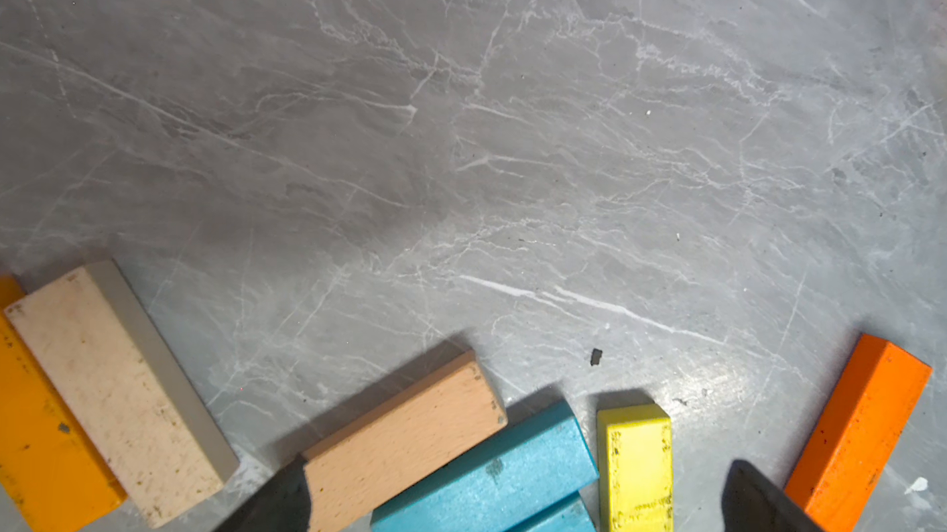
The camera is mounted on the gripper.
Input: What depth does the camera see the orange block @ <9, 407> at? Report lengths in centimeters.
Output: Maybe 15.4 cm.
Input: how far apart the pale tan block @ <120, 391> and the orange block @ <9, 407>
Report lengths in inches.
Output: Around 1.4 in, point to point.
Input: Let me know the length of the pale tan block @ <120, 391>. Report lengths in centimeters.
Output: I'd say 8.8 cm.
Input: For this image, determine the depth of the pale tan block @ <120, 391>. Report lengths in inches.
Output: I'd estimate 6.2 in.
